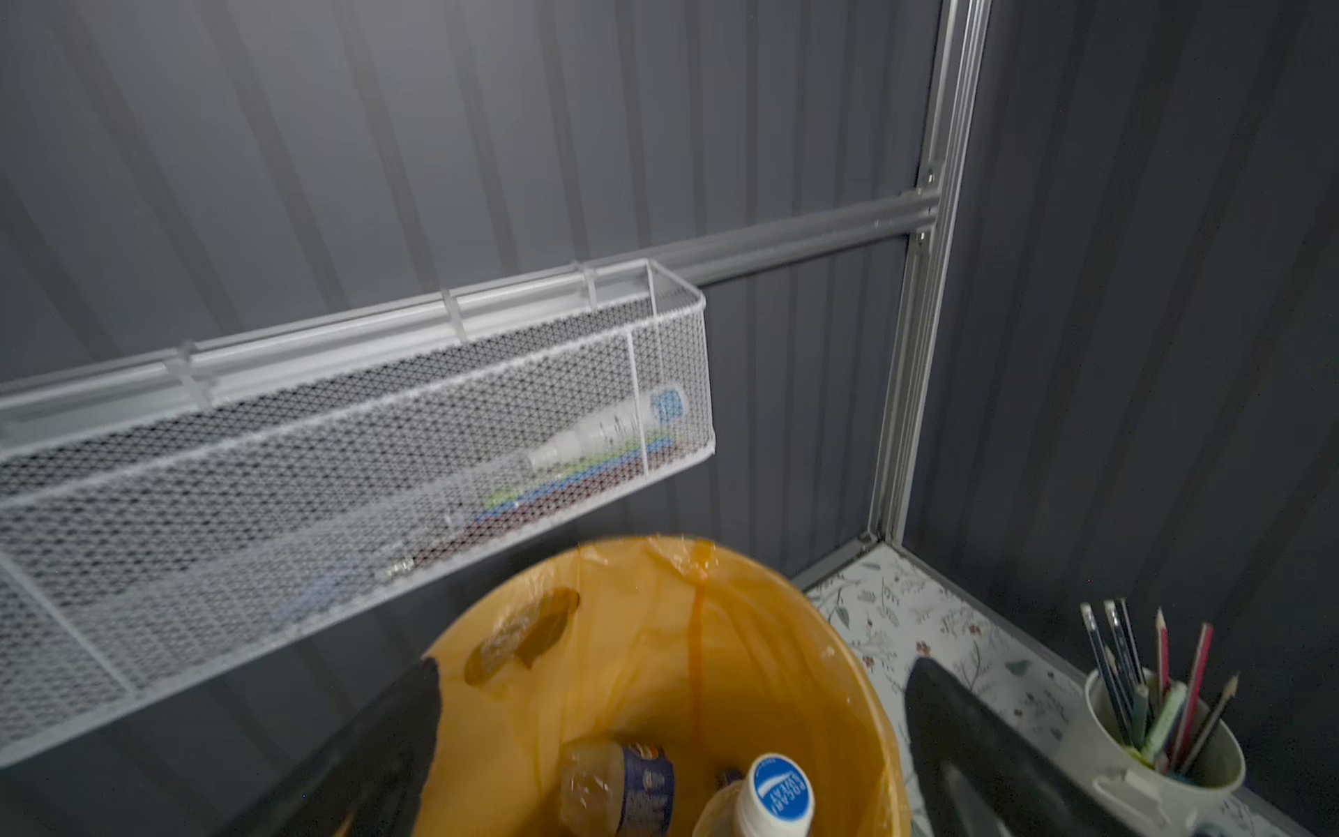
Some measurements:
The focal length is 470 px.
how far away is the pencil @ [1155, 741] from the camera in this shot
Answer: The pencil @ [1155, 741] is at a depth of 38.9 centimeters.
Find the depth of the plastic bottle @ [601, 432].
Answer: In camera coordinates, the plastic bottle @ [601, 432] has a depth of 32.9 centimeters.
